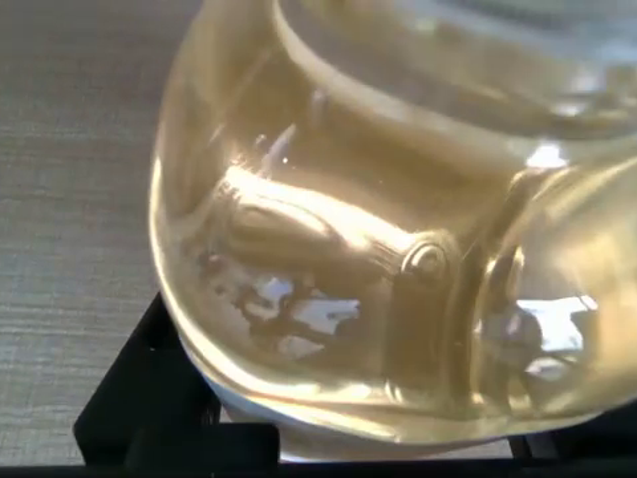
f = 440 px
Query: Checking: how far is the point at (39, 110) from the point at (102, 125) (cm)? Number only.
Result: 3.2
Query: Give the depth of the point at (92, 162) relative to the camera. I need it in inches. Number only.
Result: 7.6
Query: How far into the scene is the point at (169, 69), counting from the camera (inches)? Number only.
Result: 8.9
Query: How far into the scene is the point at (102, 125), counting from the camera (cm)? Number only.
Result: 20.5
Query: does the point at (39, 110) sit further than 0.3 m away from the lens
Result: No
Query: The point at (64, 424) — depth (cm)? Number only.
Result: 14.5
